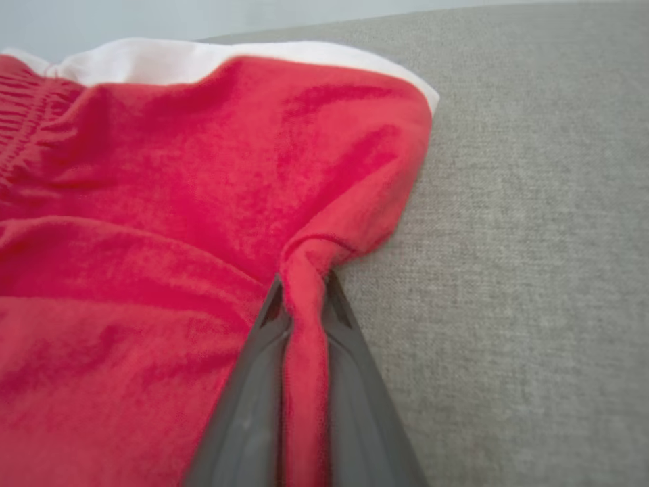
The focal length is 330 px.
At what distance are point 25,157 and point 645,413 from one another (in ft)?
0.675

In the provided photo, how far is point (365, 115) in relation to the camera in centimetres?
11.2

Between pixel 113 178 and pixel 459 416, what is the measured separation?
0.456 feet

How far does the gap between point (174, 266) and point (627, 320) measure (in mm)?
127

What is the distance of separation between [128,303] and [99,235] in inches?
1.19

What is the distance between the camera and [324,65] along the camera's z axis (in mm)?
119

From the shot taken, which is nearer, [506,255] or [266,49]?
[506,255]

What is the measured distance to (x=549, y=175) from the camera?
0.112 meters

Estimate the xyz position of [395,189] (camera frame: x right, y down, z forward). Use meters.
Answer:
(0.022, -0.017, 0.102)

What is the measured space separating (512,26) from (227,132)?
186 millimetres

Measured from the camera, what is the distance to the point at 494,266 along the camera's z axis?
0.311 ft

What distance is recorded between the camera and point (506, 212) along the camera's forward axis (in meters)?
0.106

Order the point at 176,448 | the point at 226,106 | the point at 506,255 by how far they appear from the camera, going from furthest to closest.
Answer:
the point at 226,106 > the point at 506,255 > the point at 176,448

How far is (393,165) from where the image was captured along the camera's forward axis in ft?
0.336

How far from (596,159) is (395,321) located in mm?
93

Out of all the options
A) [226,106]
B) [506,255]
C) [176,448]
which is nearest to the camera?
[176,448]

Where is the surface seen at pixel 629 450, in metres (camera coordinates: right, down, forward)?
(0.066, 0.044, 0.065)

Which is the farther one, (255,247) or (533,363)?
(255,247)

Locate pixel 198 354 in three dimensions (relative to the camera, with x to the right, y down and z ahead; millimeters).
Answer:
(-34, 30, 86)

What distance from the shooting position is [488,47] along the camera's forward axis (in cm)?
18.1

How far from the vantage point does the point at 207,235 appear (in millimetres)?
109

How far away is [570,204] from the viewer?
0.341 feet
